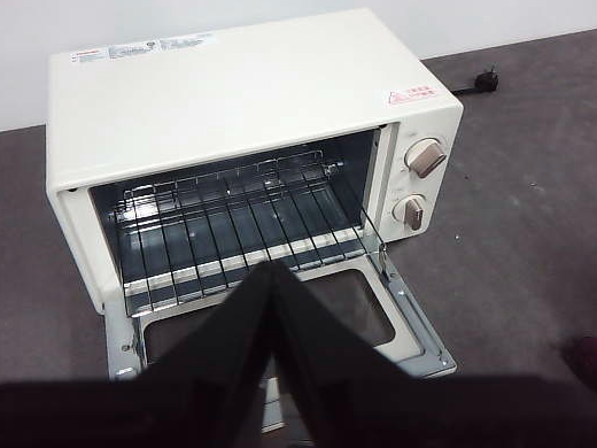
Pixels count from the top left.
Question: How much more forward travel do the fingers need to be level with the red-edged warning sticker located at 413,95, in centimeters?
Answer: 35.9 cm

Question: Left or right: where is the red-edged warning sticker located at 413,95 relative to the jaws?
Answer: right

